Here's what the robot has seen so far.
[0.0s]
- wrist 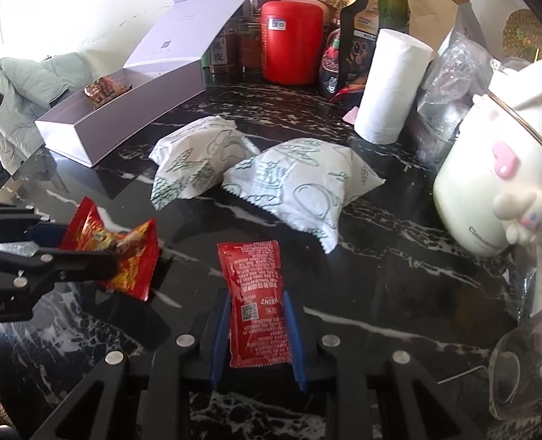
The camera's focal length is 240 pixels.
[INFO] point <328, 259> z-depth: 5.9 inches.
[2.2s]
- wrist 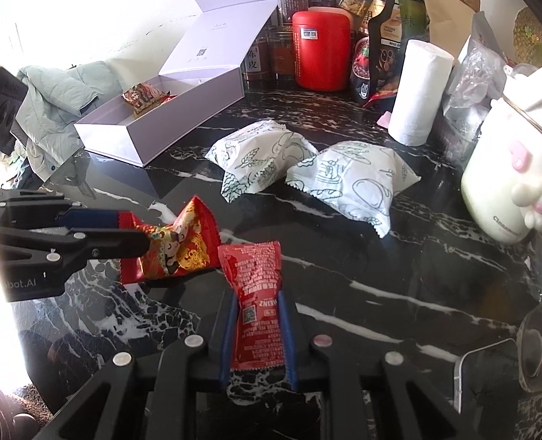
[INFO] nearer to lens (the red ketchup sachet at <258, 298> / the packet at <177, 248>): The red ketchup sachet.
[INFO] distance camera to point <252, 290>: 4.9 inches.
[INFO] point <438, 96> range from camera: 7.5 inches.
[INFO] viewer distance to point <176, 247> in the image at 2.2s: 6.0 inches.
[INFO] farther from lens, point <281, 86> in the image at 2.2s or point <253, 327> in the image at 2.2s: Point <281, 86> in the image at 2.2s.
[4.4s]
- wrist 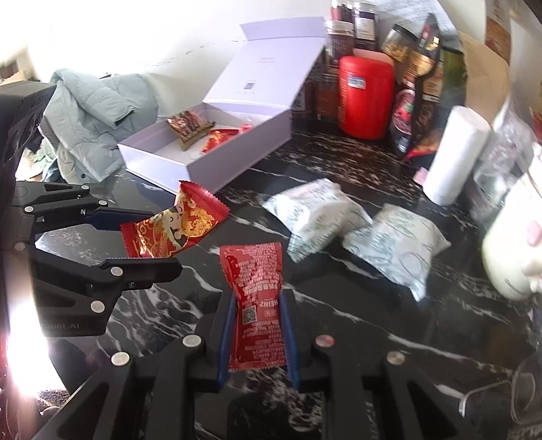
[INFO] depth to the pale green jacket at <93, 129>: 26.6 inches.
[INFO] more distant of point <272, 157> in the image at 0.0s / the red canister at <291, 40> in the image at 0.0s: The red canister at <291, 40> in the image at 0.0s.
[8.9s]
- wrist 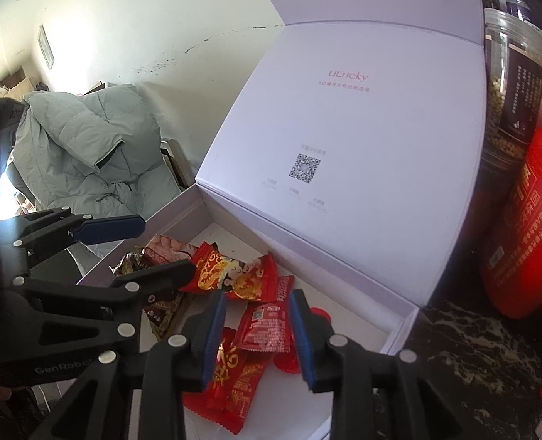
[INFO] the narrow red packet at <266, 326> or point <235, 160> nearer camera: The narrow red packet at <266, 326>.
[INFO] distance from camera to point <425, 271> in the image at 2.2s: 5.8 inches.
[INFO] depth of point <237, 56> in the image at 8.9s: 15.1 inches.
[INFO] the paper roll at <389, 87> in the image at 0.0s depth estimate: 7.4 inches.
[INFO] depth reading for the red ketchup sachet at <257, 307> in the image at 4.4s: 4.6 inches.
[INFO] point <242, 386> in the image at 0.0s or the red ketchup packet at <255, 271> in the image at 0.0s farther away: The red ketchup packet at <255, 271> in the image at 0.0s.
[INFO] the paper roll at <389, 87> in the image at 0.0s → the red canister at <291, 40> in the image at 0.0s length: 7.9 inches.
